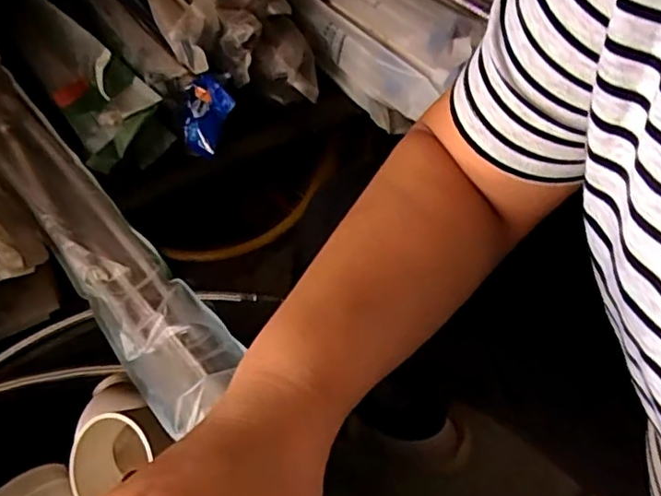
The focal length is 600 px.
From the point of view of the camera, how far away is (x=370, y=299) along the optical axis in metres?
0.267

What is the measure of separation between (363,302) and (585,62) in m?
0.138

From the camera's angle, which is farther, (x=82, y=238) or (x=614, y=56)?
(x=82, y=238)

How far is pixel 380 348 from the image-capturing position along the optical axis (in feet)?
0.869

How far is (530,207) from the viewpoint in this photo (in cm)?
33.9

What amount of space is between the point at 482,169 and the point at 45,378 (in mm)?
487

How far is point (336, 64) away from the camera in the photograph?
1.901 ft

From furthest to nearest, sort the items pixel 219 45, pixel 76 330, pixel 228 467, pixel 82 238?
1. pixel 76 330
2. pixel 219 45
3. pixel 82 238
4. pixel 228 467

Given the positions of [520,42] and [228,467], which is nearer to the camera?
[228,467]

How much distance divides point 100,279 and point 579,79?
36.8cm

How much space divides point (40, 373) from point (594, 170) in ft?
1.794

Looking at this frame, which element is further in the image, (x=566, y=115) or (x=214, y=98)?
(x=214, y=98)

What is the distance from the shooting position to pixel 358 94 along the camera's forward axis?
0.587m

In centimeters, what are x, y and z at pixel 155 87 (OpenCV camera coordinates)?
(-15.0, -13.8, 51.4)

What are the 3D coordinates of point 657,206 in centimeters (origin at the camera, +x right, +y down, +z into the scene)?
(12.5, -1.6, 23.1)

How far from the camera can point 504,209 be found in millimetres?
337

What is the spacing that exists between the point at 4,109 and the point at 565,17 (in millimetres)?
487

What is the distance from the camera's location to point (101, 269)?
46.9 cm

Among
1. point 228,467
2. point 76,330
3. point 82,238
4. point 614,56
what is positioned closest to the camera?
point 228,467

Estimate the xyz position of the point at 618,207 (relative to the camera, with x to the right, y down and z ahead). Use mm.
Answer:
(123, -17, 257)

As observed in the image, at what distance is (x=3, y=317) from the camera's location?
2.541ft

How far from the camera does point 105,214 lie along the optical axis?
1.630 feet

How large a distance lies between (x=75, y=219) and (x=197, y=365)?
180mm
